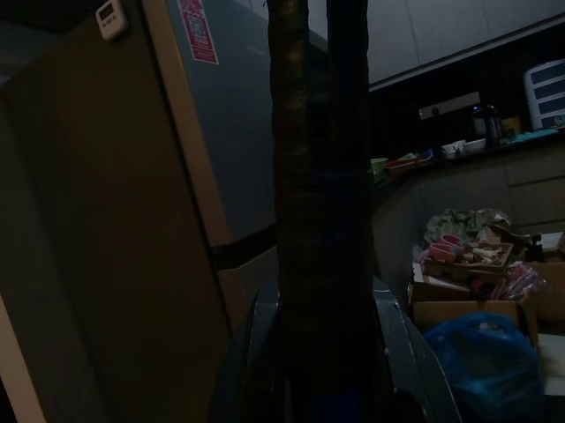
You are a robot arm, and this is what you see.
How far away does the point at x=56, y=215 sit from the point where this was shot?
830 mm.
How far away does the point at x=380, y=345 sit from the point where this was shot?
72 mm.
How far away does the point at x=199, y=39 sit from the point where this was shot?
594 mm.
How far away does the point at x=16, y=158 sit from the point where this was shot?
868 mm.
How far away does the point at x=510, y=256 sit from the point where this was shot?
1472 mm.
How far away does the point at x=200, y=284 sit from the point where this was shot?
612 mm.
